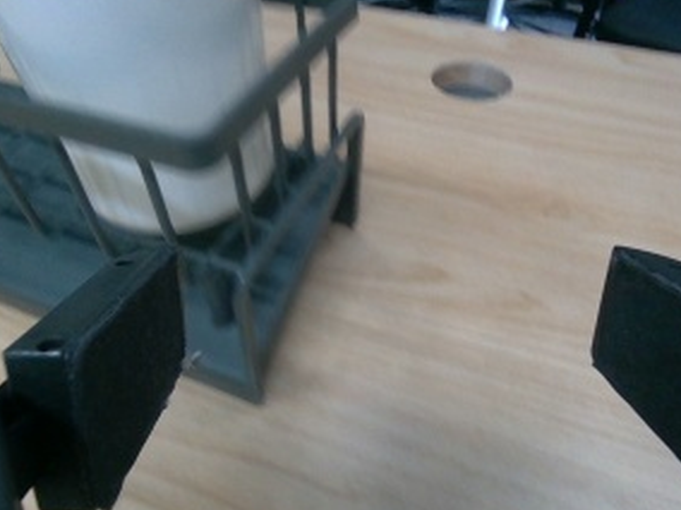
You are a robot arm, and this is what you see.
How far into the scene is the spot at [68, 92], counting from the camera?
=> 125 millimetres
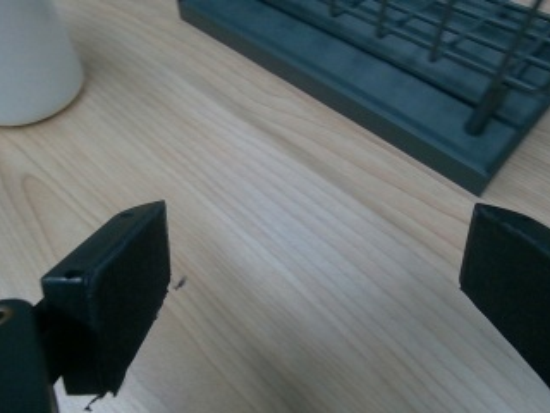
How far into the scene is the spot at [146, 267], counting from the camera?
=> 81 millimetres
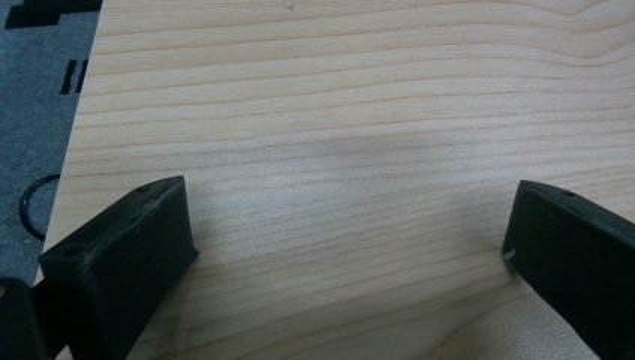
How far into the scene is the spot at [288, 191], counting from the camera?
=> 114 millimetres
